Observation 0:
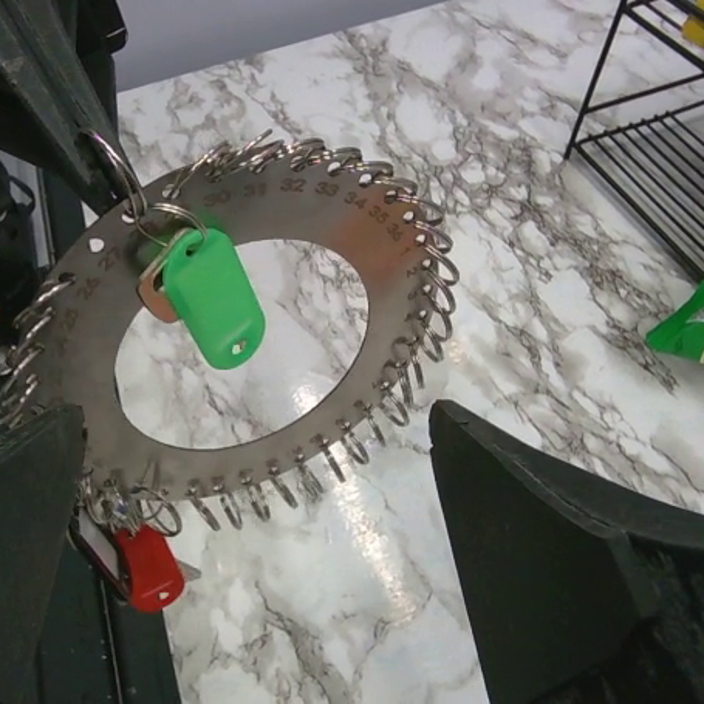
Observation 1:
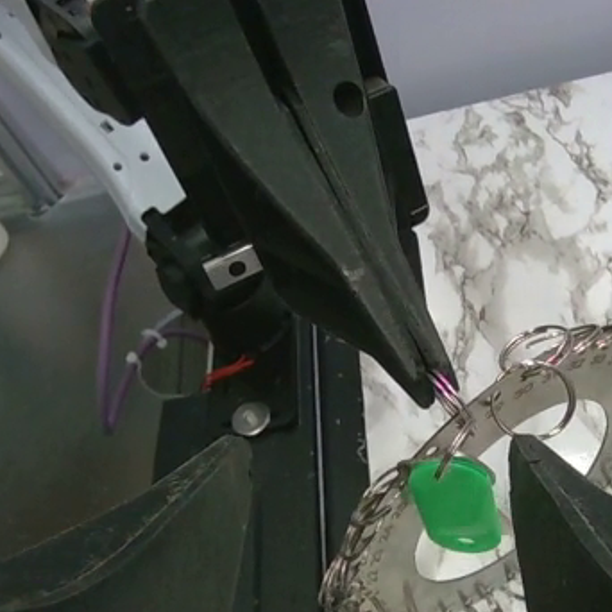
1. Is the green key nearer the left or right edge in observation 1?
right
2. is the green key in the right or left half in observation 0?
left
